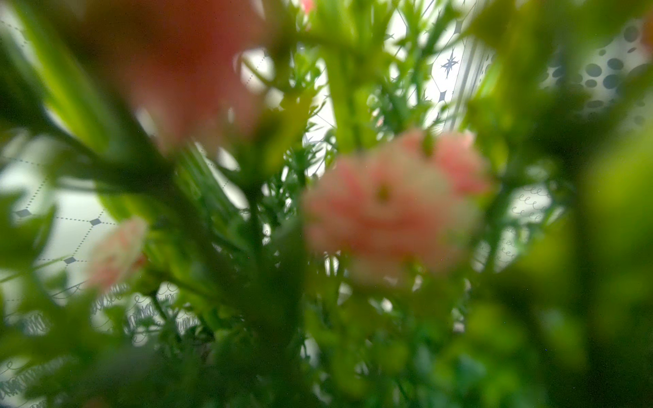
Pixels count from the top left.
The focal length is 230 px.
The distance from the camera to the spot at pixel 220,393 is 2.4 in.
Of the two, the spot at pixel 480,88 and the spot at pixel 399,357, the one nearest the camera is the spot at pixel 480,88.
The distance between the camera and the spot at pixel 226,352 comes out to 2.5 in.
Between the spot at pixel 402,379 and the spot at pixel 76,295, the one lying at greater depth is the spot at pixel 402,379.
